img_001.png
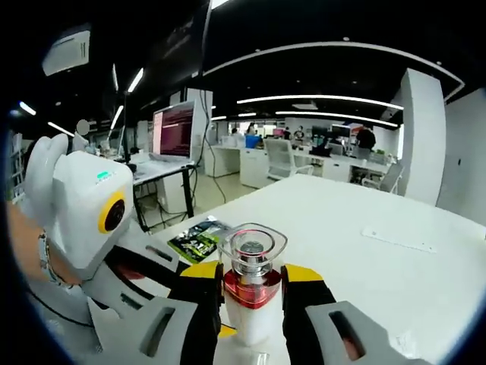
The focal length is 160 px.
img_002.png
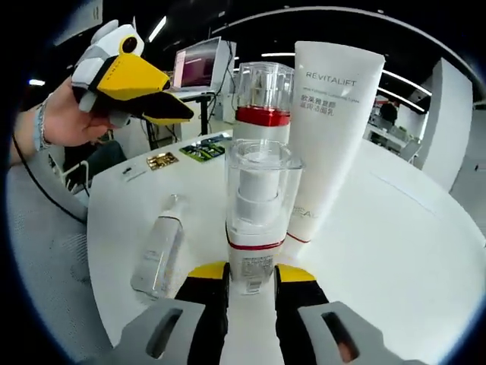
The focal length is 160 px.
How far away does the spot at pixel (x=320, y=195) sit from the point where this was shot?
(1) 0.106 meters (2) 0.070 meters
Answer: (1)
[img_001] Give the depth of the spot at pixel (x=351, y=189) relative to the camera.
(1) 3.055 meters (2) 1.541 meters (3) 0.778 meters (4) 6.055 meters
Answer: (3)
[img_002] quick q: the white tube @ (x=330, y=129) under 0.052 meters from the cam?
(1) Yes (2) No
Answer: (2)
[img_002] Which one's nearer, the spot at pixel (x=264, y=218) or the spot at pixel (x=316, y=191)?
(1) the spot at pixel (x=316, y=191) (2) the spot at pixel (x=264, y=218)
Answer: (2)
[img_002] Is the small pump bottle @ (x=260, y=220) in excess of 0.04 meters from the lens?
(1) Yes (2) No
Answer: (1)
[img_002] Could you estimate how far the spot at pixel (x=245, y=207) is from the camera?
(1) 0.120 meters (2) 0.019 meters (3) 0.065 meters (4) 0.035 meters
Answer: (3)
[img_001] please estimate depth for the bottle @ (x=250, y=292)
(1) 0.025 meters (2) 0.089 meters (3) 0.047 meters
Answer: (2)
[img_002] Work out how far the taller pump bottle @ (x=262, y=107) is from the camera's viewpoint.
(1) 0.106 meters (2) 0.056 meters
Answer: (1)
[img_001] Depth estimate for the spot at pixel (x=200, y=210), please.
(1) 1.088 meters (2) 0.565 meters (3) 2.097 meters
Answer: (3)
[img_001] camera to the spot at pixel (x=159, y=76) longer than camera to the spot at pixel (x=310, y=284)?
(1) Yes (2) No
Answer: (1)
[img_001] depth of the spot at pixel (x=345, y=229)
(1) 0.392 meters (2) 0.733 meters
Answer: (1)
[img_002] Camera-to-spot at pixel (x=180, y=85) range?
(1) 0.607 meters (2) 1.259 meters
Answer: (1)
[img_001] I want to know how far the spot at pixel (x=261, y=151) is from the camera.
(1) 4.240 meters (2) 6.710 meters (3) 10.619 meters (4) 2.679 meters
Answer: (4)
